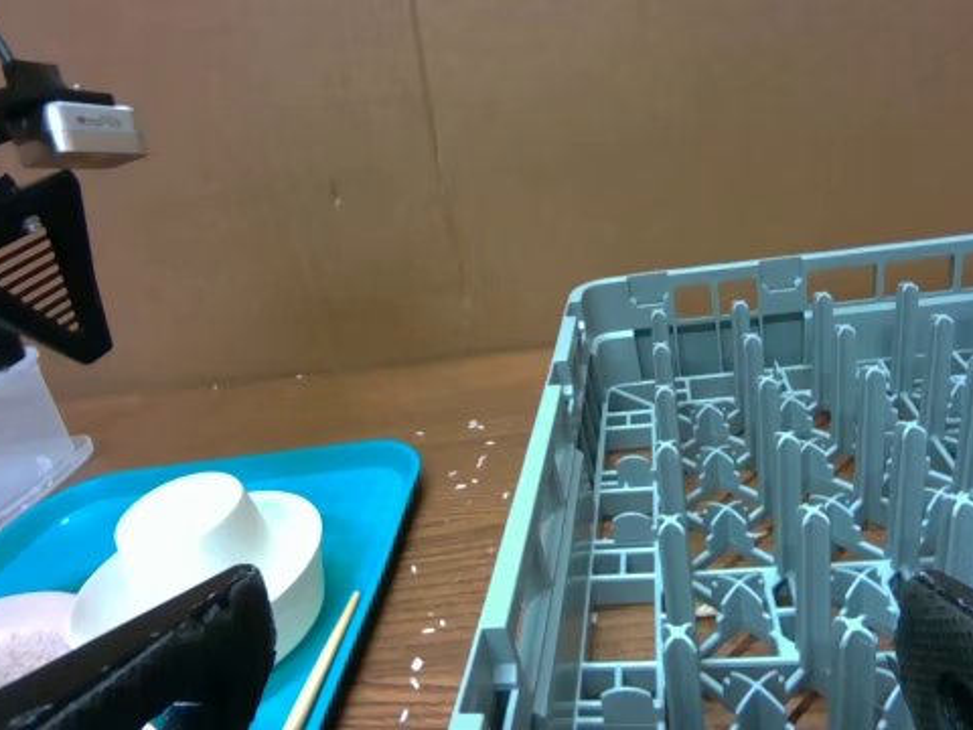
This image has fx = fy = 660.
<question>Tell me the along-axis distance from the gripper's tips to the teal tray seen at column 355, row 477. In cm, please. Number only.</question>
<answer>32</answer>
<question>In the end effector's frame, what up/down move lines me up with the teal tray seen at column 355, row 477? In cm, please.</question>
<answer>down: 20</answer>
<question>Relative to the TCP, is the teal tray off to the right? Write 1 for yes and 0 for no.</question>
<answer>0</answer>
